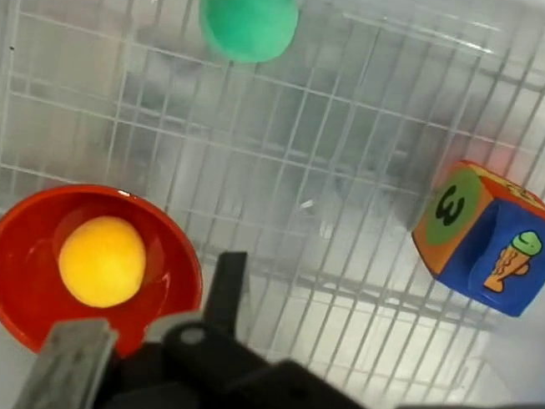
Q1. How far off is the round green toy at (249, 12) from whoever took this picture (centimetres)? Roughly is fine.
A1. 38 cm

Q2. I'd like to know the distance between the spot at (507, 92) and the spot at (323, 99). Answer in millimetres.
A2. 144 mm

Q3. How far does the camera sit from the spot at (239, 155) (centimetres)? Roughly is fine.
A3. 49 cm

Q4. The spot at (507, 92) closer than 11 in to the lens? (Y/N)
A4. N

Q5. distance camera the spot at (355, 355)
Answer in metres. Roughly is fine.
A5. 0.56 m

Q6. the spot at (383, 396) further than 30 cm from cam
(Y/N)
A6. Y

